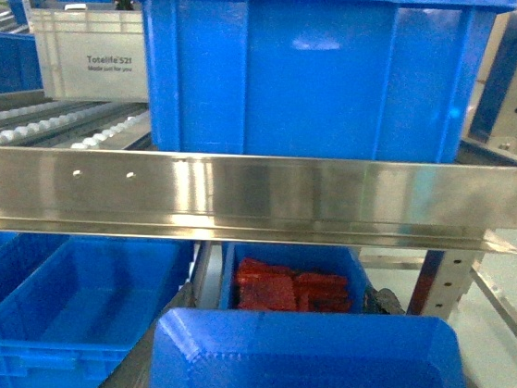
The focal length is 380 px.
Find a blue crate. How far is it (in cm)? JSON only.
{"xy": [232, 369], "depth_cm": 6.7}
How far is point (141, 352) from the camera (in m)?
0.08
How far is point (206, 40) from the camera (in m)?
0.35
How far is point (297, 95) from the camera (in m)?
0.36
